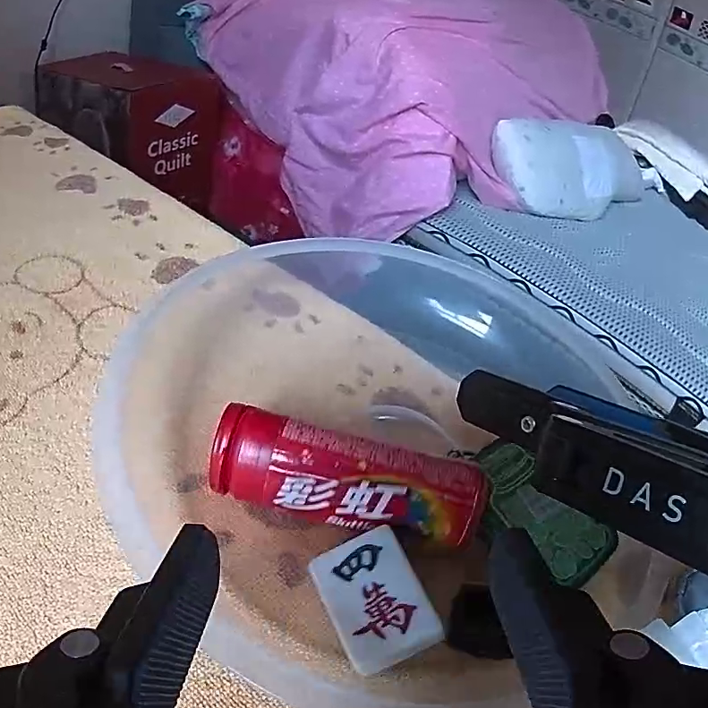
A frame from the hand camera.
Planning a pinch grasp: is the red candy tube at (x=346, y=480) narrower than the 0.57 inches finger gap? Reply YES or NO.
NO.
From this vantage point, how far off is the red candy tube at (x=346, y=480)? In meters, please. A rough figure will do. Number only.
0.18
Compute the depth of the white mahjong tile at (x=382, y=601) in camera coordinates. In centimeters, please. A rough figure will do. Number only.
16
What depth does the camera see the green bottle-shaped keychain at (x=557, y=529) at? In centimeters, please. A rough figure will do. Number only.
19
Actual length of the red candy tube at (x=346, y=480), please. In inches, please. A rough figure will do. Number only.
4
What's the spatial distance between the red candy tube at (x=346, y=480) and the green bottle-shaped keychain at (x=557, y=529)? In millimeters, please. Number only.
82
